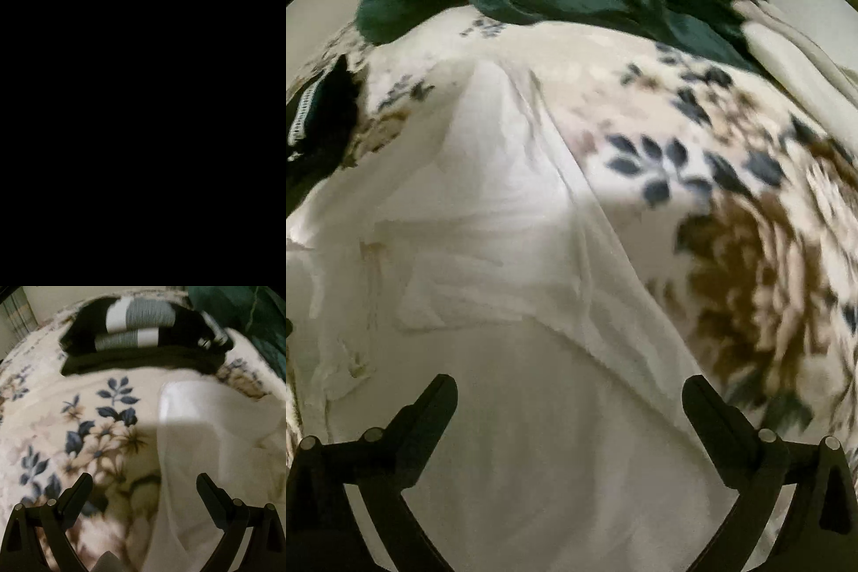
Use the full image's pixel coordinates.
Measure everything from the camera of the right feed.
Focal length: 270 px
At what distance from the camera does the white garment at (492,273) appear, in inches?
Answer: 7.9 inches
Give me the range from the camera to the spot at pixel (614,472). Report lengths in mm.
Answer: 176 millimetres
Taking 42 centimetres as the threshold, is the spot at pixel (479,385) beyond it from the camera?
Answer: Nope
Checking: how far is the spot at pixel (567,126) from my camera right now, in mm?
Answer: 223 millimetres
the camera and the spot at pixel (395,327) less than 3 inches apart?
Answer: Nope
